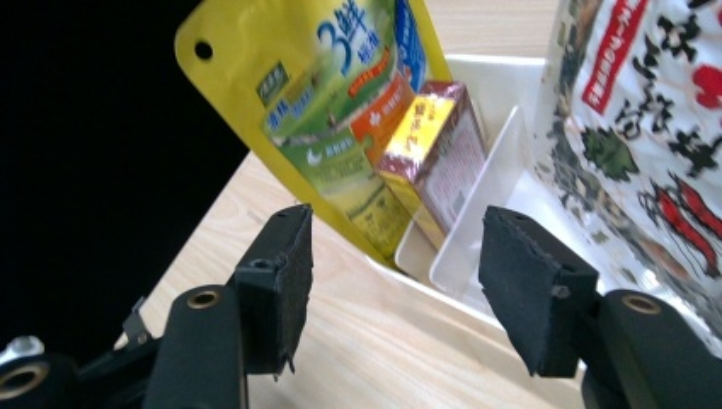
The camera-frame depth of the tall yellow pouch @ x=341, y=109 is 176 mm.
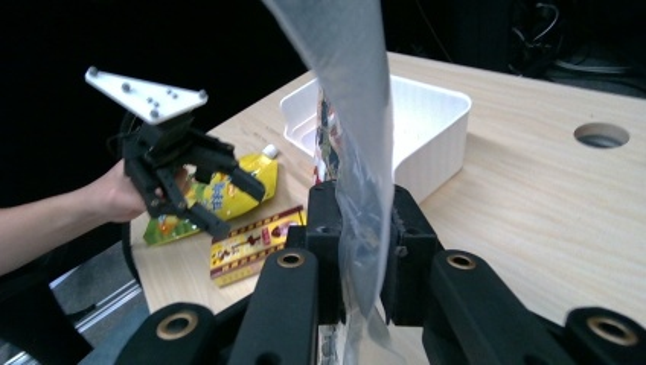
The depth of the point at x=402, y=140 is 457 mm.
